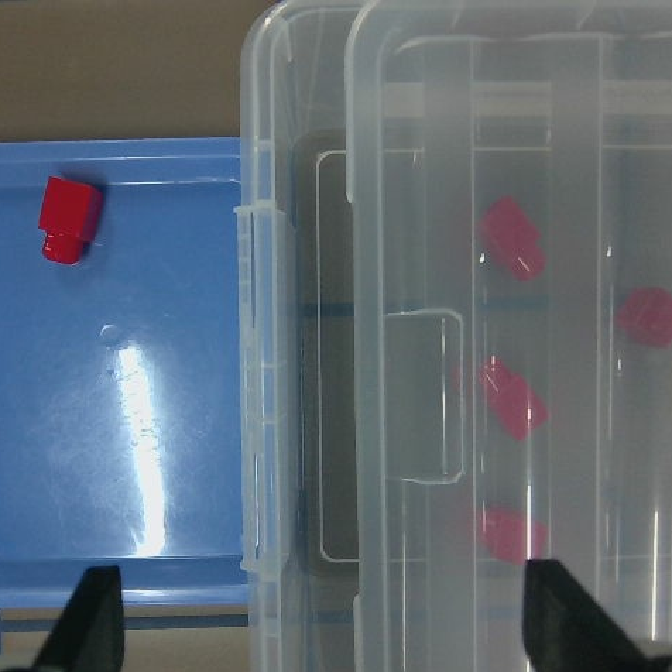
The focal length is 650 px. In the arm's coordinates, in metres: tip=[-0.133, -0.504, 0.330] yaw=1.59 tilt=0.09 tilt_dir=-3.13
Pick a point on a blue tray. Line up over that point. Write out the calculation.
Blue tray: pixel (67, 451)
Going straight down, the gripper lands at: (288, 409)
Error right in the picture: about -0.170 m
Error up in the picture: about -0.030 m
Picture right, in the arm's axes = (cos(yaw), sin(yaw)) = (cos(1.59), sin(1.59)) = (-0.019, 1.000)
Picture up, in the arm's axes = (-sin(yaw), cos(yaw)) = (-1.000, -0.019)
Move = error right * picture right + error up * picture up = -0.170 * (-0.019, 1.000) + (-0.030) * (-1.000, -0.019) = (0.033, -0.169) m
New position = tip + move = (-0.133, -0.504) + (0.033, -0.169) = (-0.100, -0.673) m
Length of the move = sqrt(0.033^2 + (-0.169)^2) = 0.172 m
Lined up already (within 0.02 m)? 0.172 >= 0.02, so no
